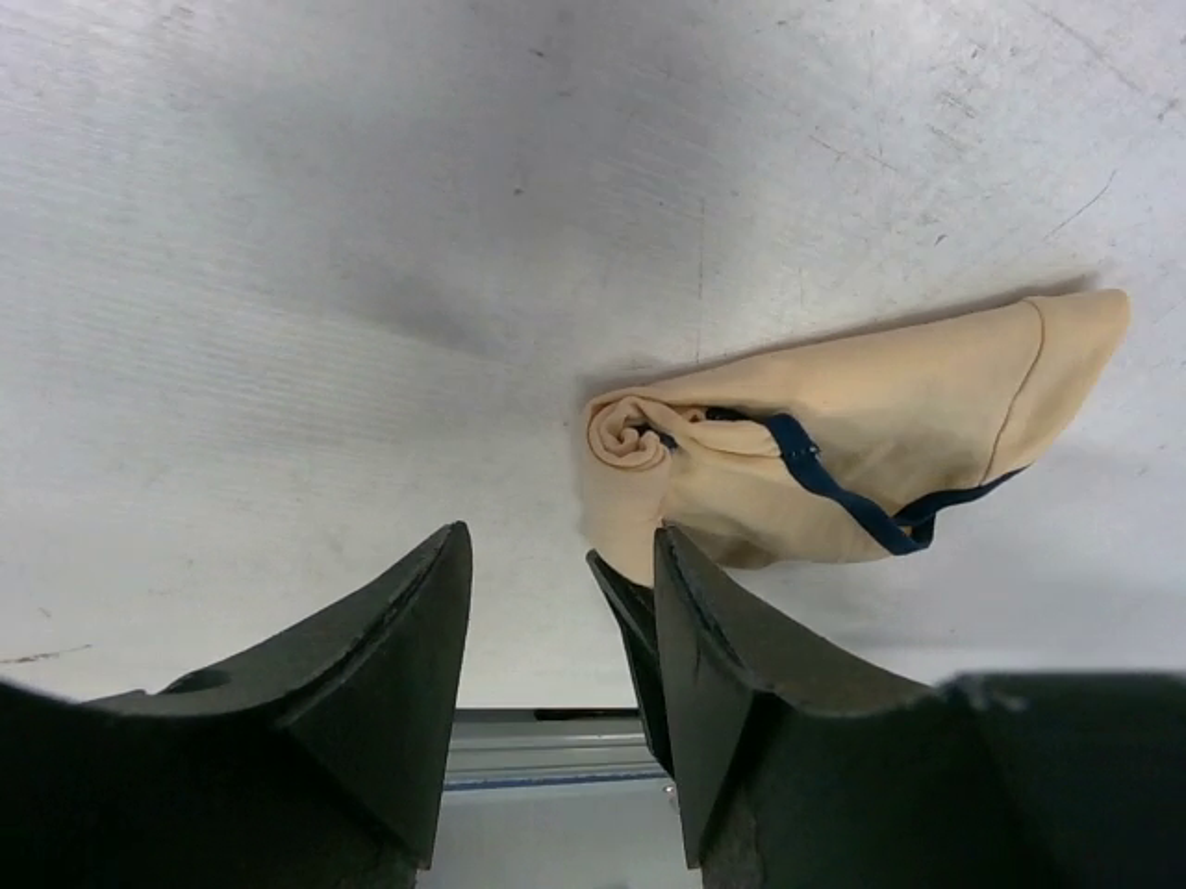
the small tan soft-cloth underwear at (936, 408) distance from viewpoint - 21.4 cm
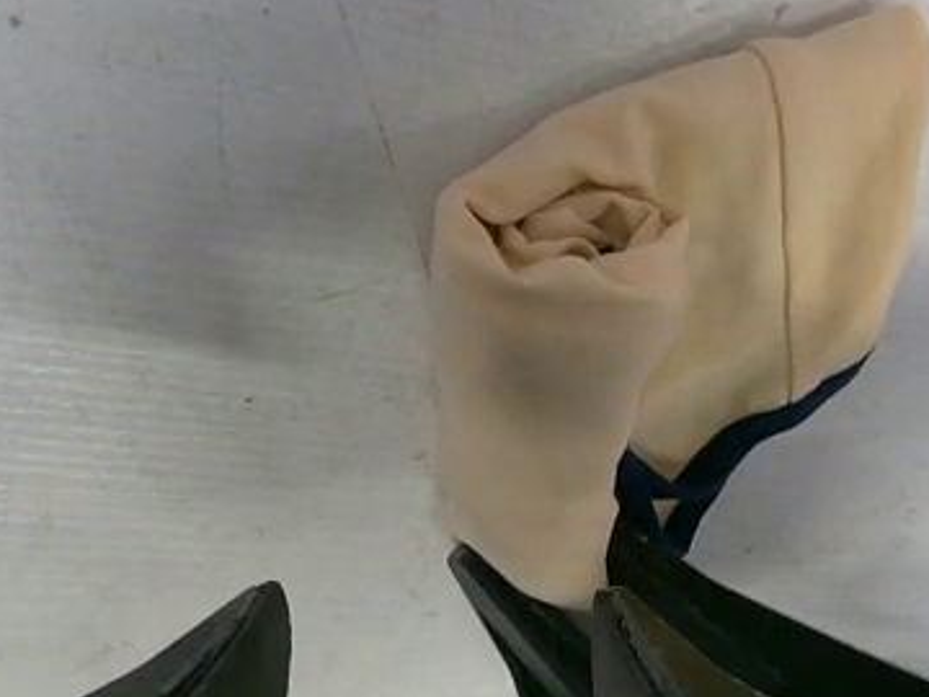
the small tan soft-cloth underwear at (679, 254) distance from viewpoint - 14.9 cm
